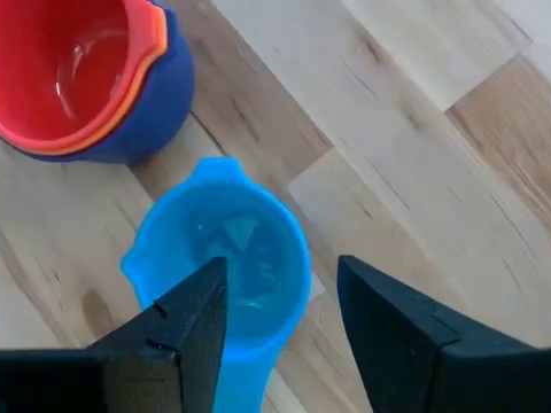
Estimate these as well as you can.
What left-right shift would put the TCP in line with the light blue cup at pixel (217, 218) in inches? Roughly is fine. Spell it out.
Left one inch
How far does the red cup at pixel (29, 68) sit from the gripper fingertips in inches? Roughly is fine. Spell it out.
Six inches
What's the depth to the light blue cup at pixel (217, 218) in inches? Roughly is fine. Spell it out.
Six inches
